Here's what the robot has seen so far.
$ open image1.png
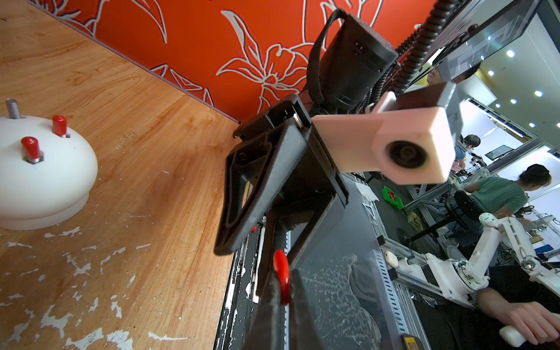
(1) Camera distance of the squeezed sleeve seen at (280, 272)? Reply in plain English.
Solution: 8.8 cm from the camera.
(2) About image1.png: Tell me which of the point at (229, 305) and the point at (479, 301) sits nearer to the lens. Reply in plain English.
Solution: It looks like the point at (229, 305) is nearer.
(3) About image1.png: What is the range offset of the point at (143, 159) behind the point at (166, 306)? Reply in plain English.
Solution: That's about 11.9 cm.
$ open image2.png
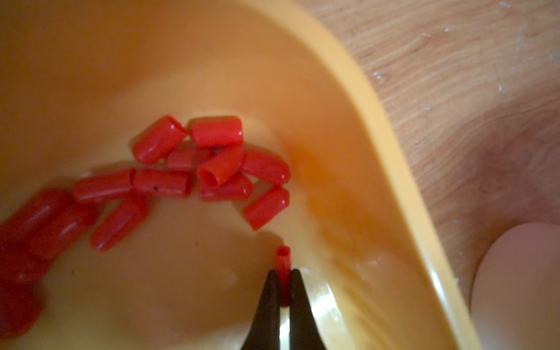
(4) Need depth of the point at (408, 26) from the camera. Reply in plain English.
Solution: The point at (408, 26) sits about 12.0 cm away.
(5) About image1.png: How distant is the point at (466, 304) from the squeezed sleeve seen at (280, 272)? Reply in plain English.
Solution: Just about 98.0 cm.
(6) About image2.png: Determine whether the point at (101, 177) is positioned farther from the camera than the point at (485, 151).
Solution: No
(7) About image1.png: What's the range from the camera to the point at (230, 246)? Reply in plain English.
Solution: 10.8 cm, roughly.
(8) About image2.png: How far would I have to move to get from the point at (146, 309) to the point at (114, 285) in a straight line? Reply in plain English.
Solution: The distance is about 1.8 cm.
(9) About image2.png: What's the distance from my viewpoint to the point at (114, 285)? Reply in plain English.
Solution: Its depth is about 8.9 cm.
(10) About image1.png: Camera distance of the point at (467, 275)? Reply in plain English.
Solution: The depth is 68.7 cm.
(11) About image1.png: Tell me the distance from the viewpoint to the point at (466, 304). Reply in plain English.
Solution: Somewhere near 69.7 cm.
